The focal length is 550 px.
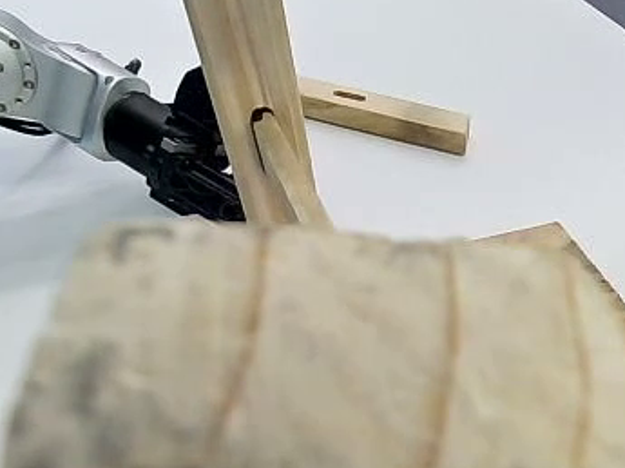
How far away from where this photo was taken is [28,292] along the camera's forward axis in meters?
0.39

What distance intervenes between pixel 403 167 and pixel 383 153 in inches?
0.98

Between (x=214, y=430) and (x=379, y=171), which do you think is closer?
(x=214, y=430)

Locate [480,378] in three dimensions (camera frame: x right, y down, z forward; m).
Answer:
(0.018, 0.016, 0.057)

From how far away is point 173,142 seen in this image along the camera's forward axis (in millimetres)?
374

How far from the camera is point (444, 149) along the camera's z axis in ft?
1.52

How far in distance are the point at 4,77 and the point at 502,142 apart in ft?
1.19

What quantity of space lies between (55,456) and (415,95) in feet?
1.69

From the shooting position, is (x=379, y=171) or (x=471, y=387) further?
(x=379, y=171)

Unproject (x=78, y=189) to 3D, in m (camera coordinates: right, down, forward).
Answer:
(-0.178, -0.032, 0.460)

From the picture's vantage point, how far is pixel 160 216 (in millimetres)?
432

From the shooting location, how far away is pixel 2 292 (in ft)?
1.28

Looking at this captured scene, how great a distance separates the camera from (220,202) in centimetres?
36.5

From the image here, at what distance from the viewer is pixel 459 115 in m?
0.47

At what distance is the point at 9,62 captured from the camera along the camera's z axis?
376 millimetres

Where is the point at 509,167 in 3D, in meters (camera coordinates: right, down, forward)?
(0.163, -0.055, 0.448)

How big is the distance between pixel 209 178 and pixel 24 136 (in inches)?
9.19

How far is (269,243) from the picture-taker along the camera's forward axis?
64mm

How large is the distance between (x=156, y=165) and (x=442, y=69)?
1.051 feet

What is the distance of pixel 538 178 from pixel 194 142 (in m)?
0.27

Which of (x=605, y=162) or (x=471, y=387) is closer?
(x=471, y=387)
